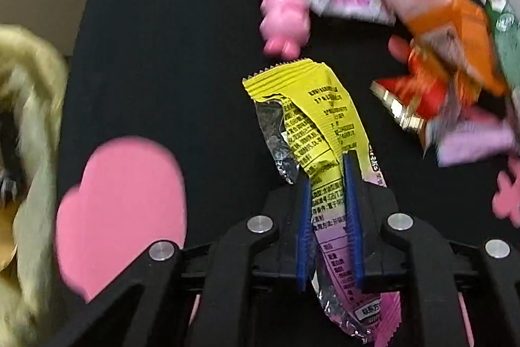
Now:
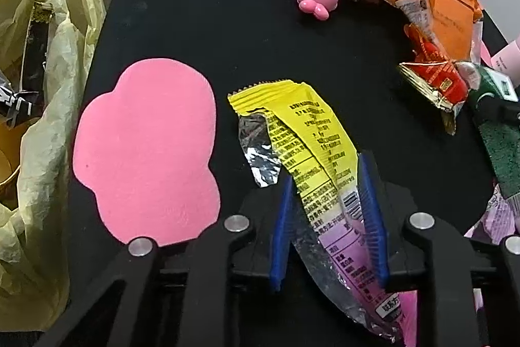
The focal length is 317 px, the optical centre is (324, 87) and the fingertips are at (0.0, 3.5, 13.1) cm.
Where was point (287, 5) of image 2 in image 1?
[253, 43]
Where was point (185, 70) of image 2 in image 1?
[149, 146]
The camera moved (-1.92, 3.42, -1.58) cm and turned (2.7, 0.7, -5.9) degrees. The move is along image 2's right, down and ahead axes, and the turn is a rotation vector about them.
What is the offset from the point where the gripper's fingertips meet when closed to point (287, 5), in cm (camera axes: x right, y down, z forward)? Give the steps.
In image 1: (253, 43)
Lens distortion: small
Without the rotation = (253, 43) rotated by (-2.7, -0.7, 5.9) degrees = (253, 51)
Shift in y = 51 - 5 = 46 px
Pixels from centre = 51 - 87 = -36 px
Depth = (focal length · move down - pixels from centre · move ahead) / shift = (317 · 3.42 - (-36) · (-1.58)) / 46 = (1084.14 - 56.88) / 46 = 1027.26 / 46 = 22.3 cm
Right of the camera ≈ -2.7 cm
Down from the camera ≈ -5.9 cm
Offset = (right, down, depth) - fingertips = (-2.7, -5.9, 22.3) - (0.0, 3.5, 13.1) = (-2.7, -9.4, 9.2) cm
If I closed now, would that point be between the fingertips? no
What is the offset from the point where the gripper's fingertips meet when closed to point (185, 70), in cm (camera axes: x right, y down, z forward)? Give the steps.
In image 1: (149, 146)
Lens distortion: too large to triangulate
Depth ≈ 14.6 cm
Right of the camera ≈ -6.9 cm
Down from the camera ≈ -0.9 cm
Offset = (right, down, depth) - fingertips = (-6.9, -0.9, 14.6) - (0.0, 3.5, 13.1) = (-6.9, -4.4, 1.5) cm
If I closed now, would that point be between the fingertips? no
